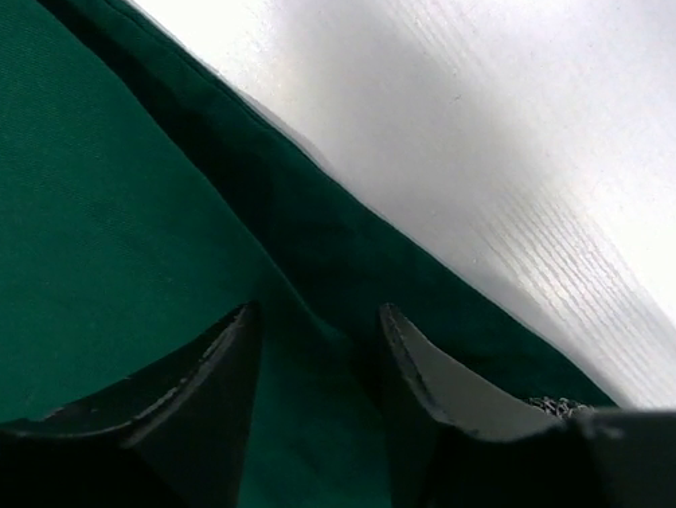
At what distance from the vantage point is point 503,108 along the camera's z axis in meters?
0.154

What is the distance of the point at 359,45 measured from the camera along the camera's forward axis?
0.479ft

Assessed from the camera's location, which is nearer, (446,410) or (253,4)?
(446,410)

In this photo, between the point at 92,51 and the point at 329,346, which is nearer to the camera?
the point at 92,51

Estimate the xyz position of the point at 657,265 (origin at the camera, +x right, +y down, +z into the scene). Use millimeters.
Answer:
(108, 4, 177)

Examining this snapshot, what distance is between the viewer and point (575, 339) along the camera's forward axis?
0.189 metres

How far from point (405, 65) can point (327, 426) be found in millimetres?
126

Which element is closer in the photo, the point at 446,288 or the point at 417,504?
the point at 417,504

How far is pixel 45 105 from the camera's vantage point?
0.149 m

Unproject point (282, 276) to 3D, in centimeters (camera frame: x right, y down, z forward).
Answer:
(-1.8, 0.7, 17.2)

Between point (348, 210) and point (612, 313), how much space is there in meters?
0.101

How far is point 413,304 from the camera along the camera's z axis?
7.00 inches

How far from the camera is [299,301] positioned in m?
0.175

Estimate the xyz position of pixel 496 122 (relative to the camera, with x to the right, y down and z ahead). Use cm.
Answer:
(4.7, -3.9, 15.6)

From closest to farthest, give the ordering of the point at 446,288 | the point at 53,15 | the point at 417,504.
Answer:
1. the point at 417,504
2. the point at 53,15
3. the point at 446,288

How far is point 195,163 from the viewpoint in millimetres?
158

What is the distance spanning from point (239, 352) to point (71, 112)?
89 mm

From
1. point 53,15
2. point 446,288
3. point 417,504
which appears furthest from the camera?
point 446,288

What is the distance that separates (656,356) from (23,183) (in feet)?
0.732

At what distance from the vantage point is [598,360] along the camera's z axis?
0.193 metres

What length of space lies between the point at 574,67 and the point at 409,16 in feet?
0.164

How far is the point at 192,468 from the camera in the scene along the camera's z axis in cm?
8.2

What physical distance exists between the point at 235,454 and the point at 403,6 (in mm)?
120
